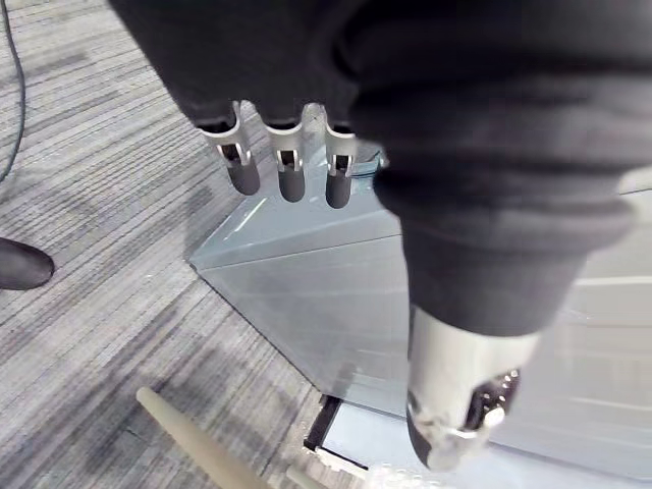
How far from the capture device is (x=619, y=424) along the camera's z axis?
319mm

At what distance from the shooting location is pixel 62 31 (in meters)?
0.507

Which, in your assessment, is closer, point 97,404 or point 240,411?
point 97,404

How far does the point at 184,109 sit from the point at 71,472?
0.621m

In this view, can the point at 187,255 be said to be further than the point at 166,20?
Yes

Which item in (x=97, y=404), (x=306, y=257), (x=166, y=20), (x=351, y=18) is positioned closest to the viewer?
(x=351, y=18)

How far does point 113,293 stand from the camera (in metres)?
0.519

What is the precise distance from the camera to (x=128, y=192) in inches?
21.67

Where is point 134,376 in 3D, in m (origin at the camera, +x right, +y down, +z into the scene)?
(-0.335, 0.207, 0.525)

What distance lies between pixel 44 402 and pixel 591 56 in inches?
25.82

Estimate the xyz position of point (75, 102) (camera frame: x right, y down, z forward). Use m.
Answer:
(-0.424, -0.250, 0.511)

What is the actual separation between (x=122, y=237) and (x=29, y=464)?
348mm

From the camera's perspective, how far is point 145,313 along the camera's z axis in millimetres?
546

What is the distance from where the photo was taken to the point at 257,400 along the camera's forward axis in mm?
670

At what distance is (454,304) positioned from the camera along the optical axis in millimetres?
66

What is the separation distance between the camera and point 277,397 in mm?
706

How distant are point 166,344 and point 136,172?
0.315m

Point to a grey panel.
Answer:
[307, 295]
